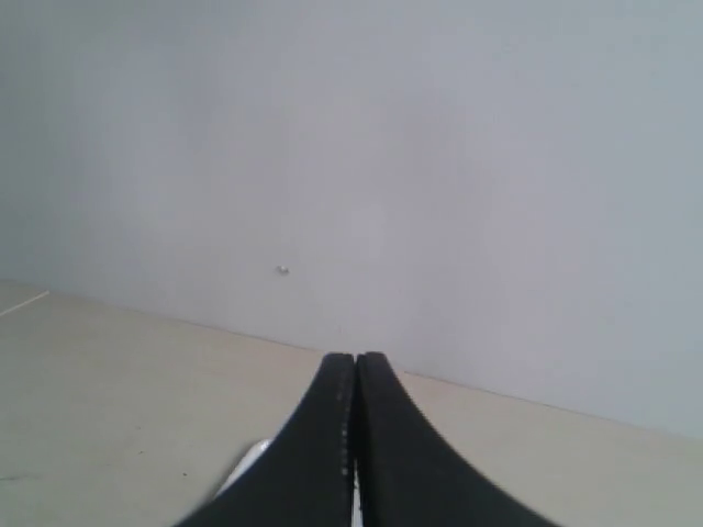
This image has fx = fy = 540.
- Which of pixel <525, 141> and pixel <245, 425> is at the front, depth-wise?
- pixel <525, 141>
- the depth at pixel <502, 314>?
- 62.0 centimetres
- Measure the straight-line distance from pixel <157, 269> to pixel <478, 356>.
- 48.5 centimetres
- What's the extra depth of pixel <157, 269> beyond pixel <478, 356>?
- 16.3 centimetres
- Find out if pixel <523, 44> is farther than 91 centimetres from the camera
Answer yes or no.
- no
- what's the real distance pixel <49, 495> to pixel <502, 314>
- 50.5 centimetres
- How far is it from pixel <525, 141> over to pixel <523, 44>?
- 8.9 centimetres
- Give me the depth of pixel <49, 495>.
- 53.6 centimetres
